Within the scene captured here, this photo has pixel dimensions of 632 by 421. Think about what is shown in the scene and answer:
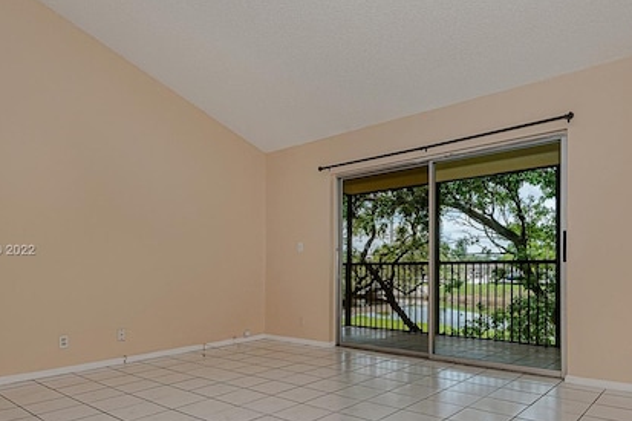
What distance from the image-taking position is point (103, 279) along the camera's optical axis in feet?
14.8

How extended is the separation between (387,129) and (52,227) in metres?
3.55

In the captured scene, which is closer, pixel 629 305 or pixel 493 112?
pixel 629 305

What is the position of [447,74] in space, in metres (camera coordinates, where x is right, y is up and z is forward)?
(1.21, 1.23, 4.18)

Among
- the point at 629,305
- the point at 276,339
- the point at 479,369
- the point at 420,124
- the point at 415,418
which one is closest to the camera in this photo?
the point at 415,418

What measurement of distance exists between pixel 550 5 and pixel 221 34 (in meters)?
2.74

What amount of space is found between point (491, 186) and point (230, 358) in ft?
11.6

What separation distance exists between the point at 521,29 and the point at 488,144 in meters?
1.09

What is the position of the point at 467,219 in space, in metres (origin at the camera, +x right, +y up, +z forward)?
(1.77, -0.12, 5.15)

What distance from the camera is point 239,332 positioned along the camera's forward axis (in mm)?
5735

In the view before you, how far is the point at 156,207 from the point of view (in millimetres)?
5021

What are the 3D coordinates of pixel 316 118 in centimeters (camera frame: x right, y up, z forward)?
(1, 106, 536)

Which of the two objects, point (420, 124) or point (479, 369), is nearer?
point (479, 369)

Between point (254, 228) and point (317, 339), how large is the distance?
5.64 feet

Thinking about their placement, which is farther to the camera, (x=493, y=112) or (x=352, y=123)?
(x=352, y=123)

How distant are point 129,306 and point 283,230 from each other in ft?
7.17

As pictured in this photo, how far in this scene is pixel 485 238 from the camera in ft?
16.7

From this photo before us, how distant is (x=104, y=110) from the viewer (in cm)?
469

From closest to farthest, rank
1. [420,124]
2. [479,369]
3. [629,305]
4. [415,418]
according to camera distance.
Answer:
1. [415,418]
2. [629,305]
3. [479,369]
4. [420,124]

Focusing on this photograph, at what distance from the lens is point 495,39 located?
12.0 ft

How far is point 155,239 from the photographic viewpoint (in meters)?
4.97

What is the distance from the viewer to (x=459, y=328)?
580 centimetres

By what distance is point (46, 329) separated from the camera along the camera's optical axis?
13.2 feet
